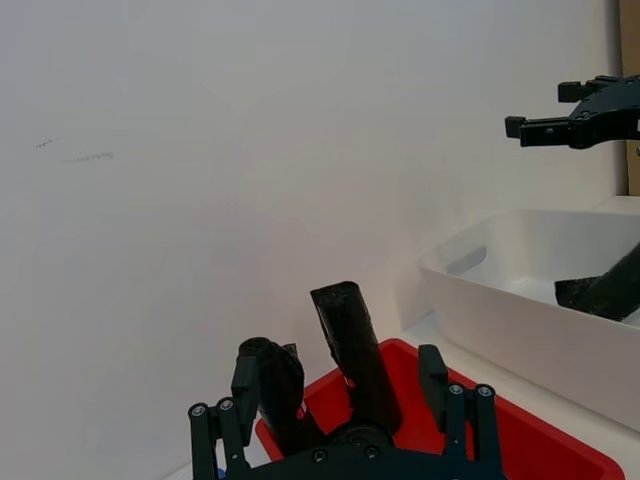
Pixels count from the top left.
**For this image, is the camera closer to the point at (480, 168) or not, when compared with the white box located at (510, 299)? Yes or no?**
no

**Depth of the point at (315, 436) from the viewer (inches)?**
14.0in, roughly.

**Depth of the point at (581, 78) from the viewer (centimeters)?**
The depth is 67.9cm.

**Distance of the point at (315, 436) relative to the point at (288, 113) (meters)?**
Just about 0.340m.

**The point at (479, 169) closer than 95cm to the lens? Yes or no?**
yes

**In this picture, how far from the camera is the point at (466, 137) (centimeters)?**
It's 57.9cm away.

